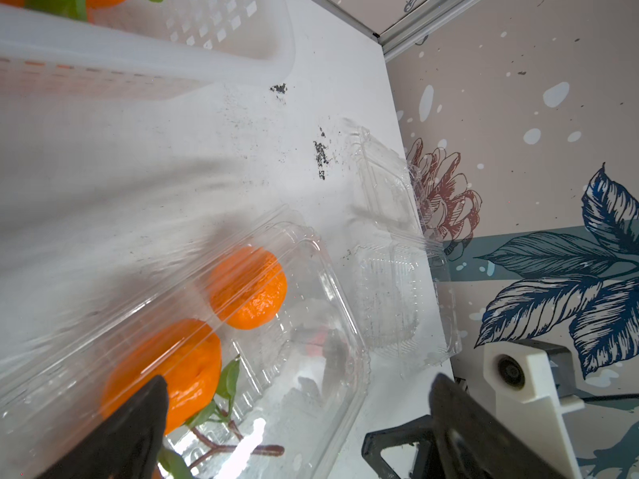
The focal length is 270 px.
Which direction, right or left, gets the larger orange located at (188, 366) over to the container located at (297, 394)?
right
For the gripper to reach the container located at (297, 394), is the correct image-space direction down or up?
down
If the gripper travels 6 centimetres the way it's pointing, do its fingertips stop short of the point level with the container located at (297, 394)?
yes
